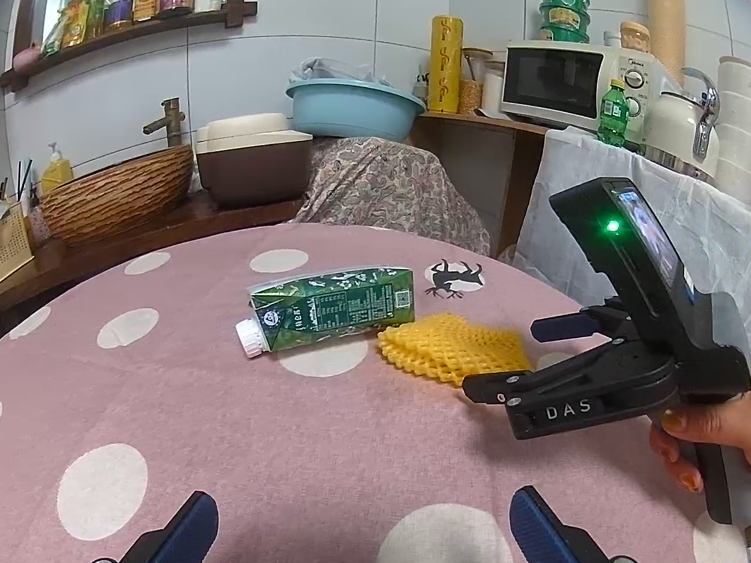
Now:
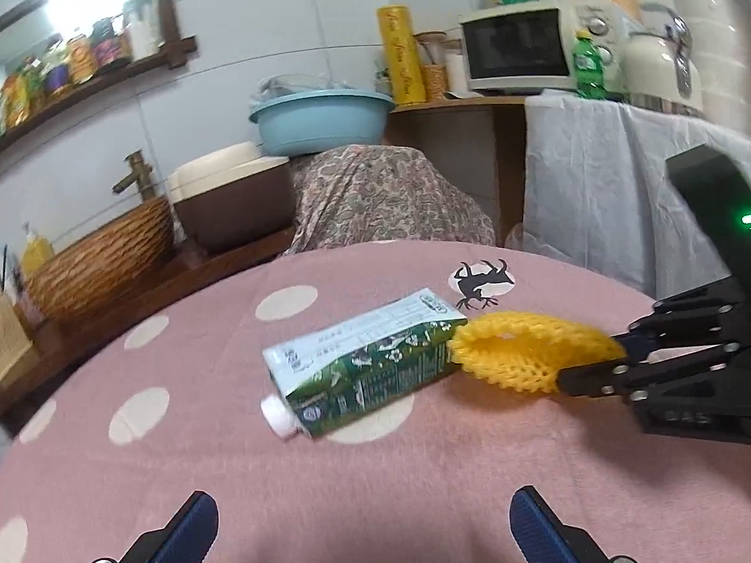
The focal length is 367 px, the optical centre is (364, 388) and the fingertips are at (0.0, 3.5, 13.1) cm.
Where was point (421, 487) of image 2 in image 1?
[353, 419]
